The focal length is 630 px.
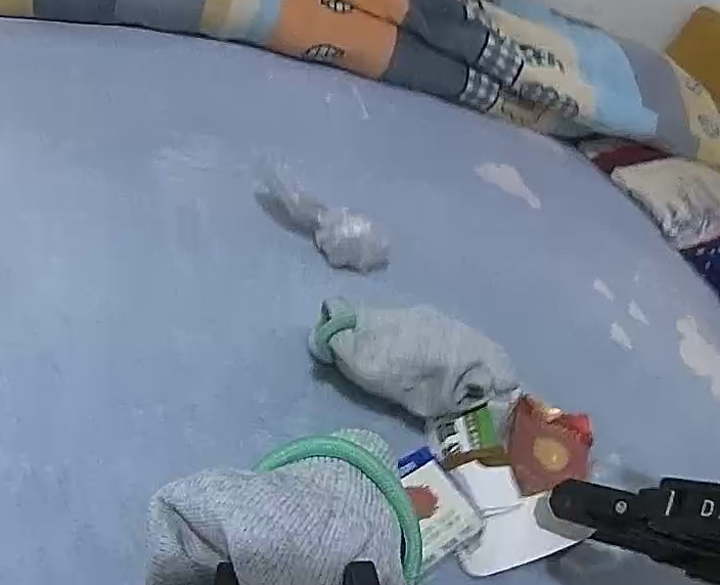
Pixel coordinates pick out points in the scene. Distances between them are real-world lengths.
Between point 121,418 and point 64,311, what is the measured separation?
0.249 feet

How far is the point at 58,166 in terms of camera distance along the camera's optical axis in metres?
0.406

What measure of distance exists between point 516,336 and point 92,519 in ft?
1.082

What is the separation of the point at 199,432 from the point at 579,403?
0.273m

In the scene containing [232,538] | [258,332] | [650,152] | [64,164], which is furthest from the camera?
[650,152]

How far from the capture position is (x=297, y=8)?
2.496 feet

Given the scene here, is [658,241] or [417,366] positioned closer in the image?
[417,366]

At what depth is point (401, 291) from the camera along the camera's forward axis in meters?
0.435

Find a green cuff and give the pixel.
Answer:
(386,478)

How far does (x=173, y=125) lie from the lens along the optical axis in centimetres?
51.9

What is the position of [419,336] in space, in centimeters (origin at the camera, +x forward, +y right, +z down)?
(32.5, 3.1, 2.3)

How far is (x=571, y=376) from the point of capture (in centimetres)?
44.5

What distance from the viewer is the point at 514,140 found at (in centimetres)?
90.5

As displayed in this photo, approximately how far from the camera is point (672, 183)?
949 mm

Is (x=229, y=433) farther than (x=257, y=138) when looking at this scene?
No

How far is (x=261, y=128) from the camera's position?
0.577 metres

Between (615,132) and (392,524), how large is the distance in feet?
3.288

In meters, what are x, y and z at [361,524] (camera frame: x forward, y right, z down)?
(0.118, 0.001, 0.046)
